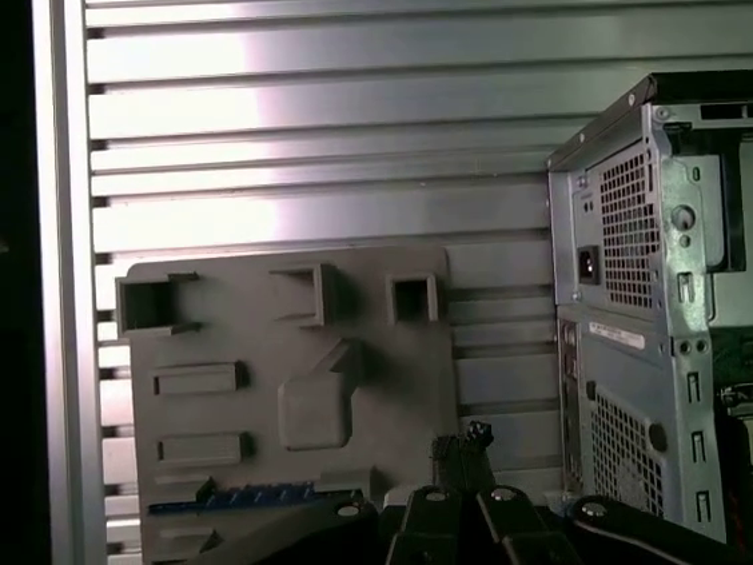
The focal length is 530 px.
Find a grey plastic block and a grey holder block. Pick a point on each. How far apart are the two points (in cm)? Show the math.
Grey plastic block: pixel (200, 378), depth ≈ 34.7 cm
Grey holder block: pixel (315, 414), depth ≈ 22.0 cm
Offset across the image ≈ 10.3 cm
Depth offset = 34.7 - 22.0 = 12.7 cm
Straight-line distance = √(offset across the image² + depth offset²) = √(10.3² + 12.7²) = 16.4 cm
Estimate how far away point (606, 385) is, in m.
0.269
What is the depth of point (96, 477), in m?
0.360
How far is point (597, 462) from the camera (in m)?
0.290
